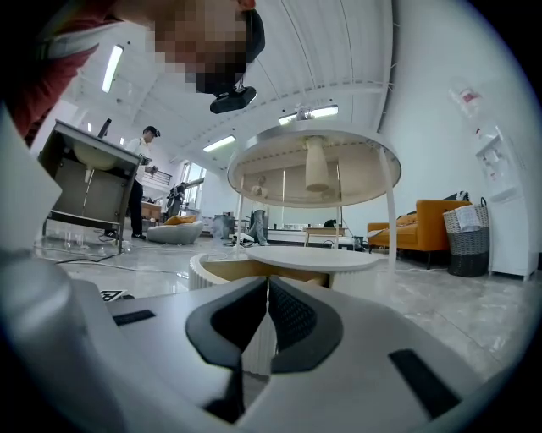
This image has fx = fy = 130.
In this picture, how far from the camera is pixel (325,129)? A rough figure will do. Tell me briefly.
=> Pixel (325,129) sits about 17 cm away.
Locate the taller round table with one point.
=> (313,161)
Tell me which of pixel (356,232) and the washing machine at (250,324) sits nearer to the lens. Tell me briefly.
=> I can't see the washing machine here.
